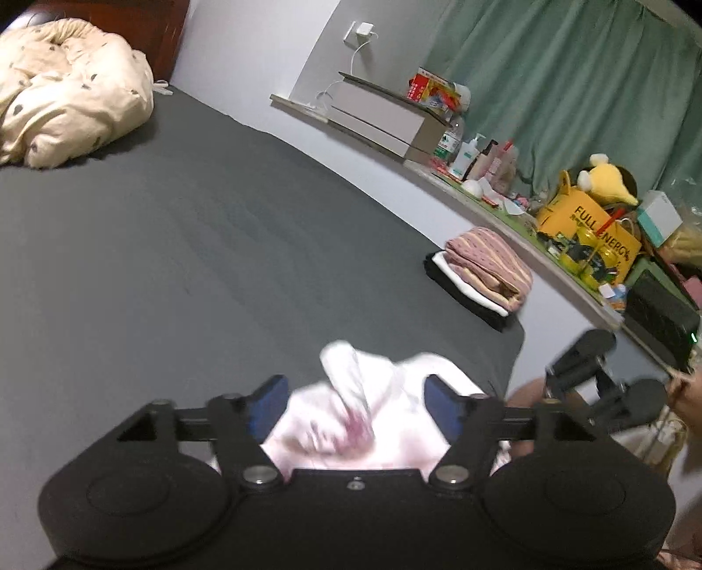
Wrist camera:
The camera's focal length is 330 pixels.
How far away does the spot at pixel (232, 531) sit from the point where this was shot in centimetres?
Around 4.2 cm
I'd like to know which is nearer the camera: the spot at pixel (254, 103) or the spot at pixel (474, 457).
The spot at pixel (474, 457)
is the camera less than 12 cm away from the spot at pixel (156, 477)
Yes
Could you estimate how far the spot at pixel (351, 296) is from the camera in centimetres?
Around 46.2 cm
Please report the distance between the lens and the spot at pixel (378, 79). Give it in centimetres.
Around 113.1 cm
The spot at pixel (608, 231) is how far from the camera in centimetres?
Around 77.5 cm
